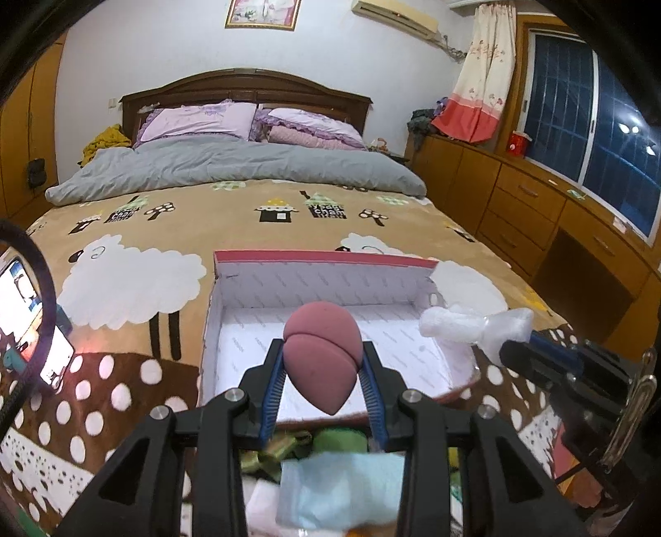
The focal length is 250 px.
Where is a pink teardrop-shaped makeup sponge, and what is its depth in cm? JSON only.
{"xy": [322, 351], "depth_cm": 9.9}
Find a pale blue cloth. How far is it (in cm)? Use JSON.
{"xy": [339, 487], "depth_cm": 13.1}
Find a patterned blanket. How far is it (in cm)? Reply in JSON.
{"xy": [123, 231], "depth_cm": 46.3}
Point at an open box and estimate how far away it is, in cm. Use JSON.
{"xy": [313, 272], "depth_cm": 29.6}
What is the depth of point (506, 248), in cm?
121.9
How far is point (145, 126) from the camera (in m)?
1.053
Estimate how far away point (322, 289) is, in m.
0.319
